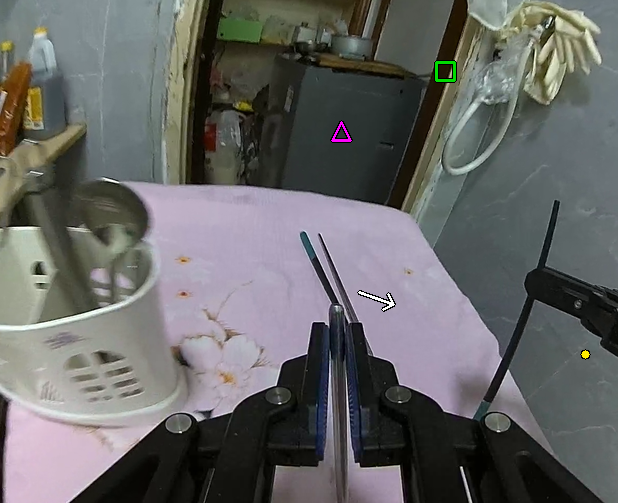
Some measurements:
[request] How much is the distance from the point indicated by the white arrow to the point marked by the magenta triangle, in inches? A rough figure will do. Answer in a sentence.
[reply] The distance from the point indicated by the white arrow to the point marked by the magenta triangle is 36 inches.
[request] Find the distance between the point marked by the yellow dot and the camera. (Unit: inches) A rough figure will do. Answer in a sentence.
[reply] From where the picture was taken, the point marked by the yellow dot is about 18 inches away.
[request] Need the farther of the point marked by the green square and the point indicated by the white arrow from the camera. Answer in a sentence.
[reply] Of the point marked by the green square and the point indicated by the white arrow, the one sitting further away is the point marked by the green square.
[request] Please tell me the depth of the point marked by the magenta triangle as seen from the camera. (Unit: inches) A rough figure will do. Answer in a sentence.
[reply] In this image, the depth of the point marked by the magenta triangle is roughly 44 inches.
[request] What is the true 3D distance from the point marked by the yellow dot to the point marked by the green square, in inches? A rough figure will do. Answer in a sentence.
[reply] The Euclidean distance from the point marked by the yellow dot to the point marked by the green square measures 32 inches.
